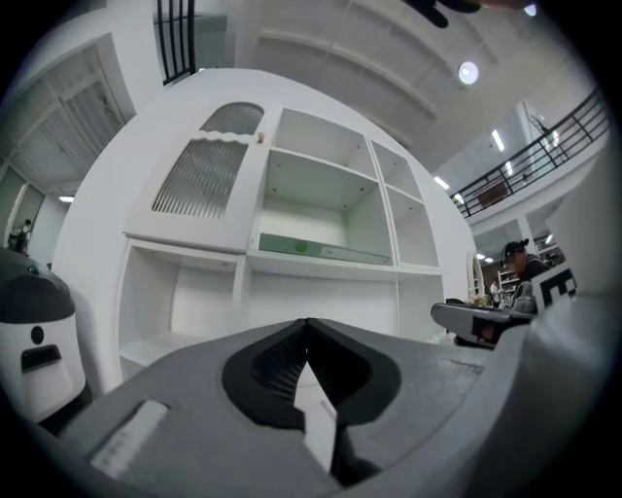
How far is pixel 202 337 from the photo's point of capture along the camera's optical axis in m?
0.389

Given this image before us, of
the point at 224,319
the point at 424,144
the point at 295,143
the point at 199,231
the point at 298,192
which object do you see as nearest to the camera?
the point at 199,231

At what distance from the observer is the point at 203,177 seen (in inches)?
11.43

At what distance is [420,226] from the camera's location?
0.591 meters

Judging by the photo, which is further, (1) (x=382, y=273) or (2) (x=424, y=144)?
(2) (x=424, y=144)

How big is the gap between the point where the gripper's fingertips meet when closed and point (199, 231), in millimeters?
279

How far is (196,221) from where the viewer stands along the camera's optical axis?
0.824 ft

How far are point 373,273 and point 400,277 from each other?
0.192 meters

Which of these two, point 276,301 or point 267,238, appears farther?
point 276,301

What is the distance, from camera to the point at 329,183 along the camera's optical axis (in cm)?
51.9

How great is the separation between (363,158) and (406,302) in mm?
722

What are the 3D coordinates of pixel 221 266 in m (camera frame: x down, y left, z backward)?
(0.044, 0.218, -0.327)

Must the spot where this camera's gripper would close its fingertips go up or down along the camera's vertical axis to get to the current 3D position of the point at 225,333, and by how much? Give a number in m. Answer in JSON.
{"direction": "down", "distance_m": 0.237}

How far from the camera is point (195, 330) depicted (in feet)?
1.271

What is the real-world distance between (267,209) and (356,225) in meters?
0.382

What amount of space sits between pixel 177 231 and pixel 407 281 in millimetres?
876

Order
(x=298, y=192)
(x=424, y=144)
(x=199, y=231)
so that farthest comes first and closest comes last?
(x=424, y=144), (x=298, y=192), (x=199, y=231)

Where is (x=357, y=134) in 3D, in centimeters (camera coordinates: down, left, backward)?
(-55.2, -22.9, -59.1)

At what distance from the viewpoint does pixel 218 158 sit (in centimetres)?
31.8

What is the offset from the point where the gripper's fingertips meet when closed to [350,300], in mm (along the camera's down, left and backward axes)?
(169, -165, -488)

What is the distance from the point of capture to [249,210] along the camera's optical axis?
0.294m

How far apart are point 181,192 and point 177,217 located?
7.4 cm

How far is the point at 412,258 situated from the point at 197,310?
91.8 cm

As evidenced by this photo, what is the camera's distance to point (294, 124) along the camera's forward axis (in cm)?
56.0

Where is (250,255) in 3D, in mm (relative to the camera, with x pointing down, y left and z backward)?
(14, 120, -284)

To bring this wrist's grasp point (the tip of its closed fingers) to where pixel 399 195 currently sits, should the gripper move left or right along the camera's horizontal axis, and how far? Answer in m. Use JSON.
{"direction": "right", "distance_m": 0.371}
